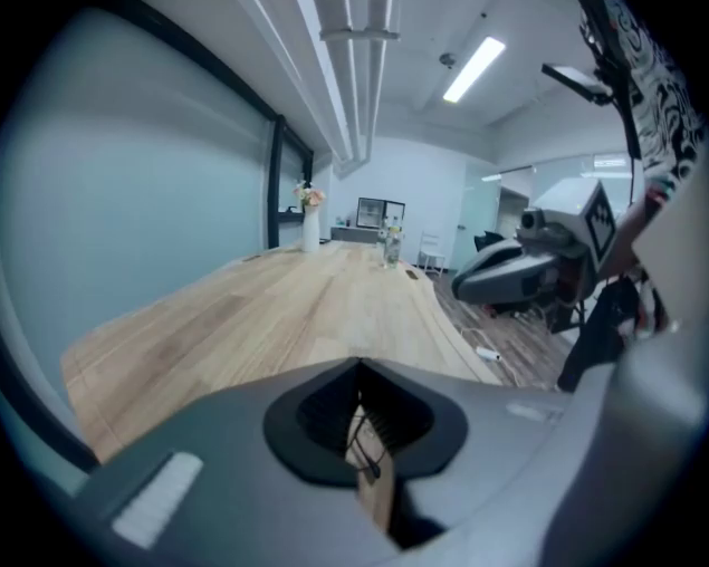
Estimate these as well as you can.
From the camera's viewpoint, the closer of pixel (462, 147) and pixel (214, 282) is pixel (214, 282).
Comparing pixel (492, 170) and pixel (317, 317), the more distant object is pixel (492, 170).
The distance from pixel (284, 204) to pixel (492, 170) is 4.5 meters.
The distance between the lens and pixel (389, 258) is 0.7 meters.
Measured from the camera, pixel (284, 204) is 1.8 meters away.
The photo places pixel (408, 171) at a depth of 3.0 meters.
